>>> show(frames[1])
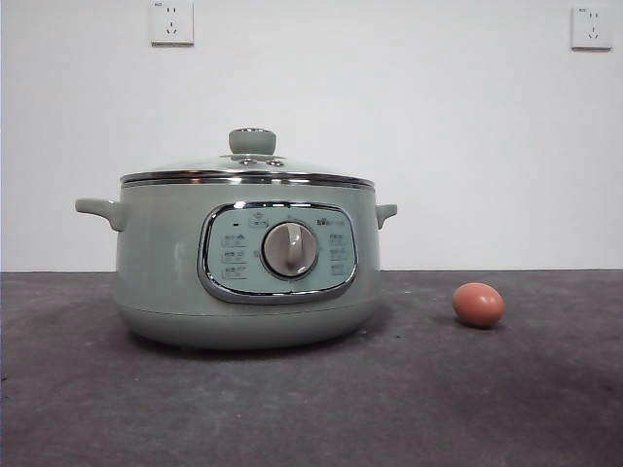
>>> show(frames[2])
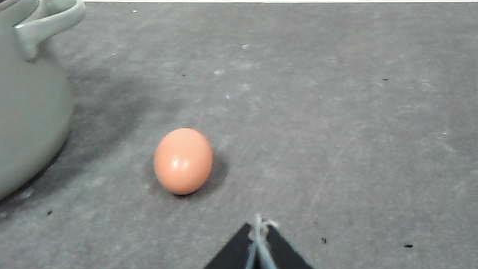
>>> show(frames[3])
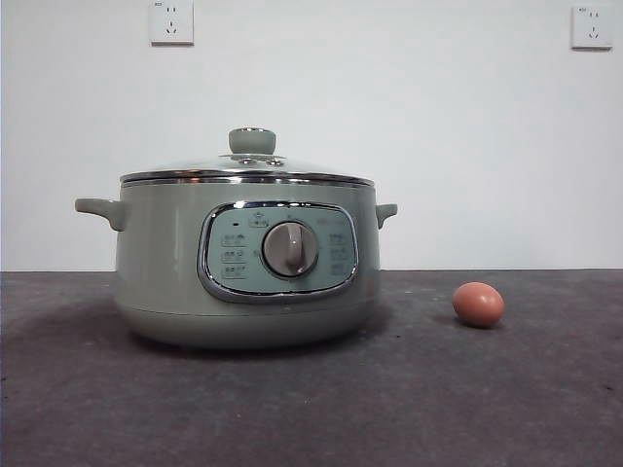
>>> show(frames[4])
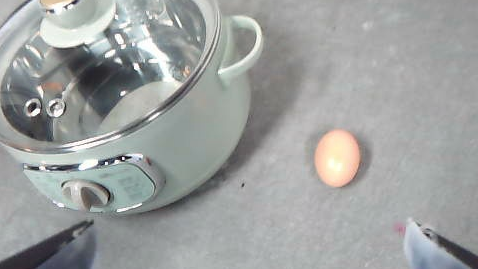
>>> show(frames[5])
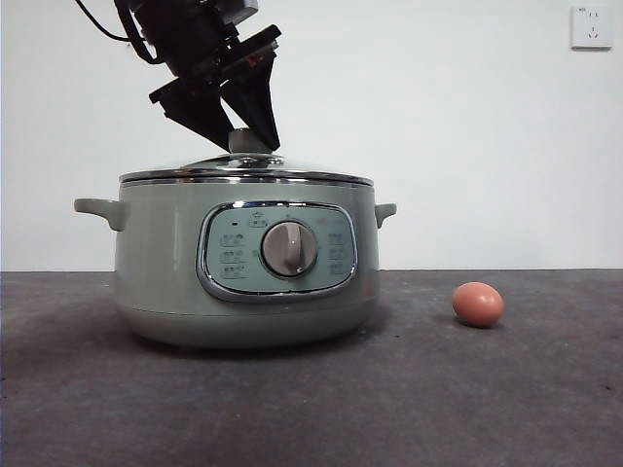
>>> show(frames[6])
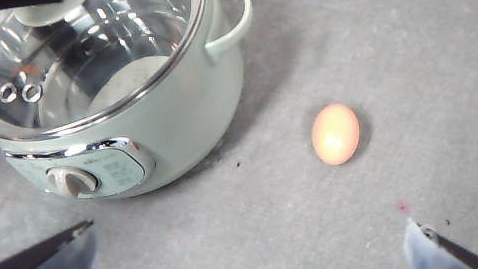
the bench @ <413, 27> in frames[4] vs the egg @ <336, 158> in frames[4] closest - the egg
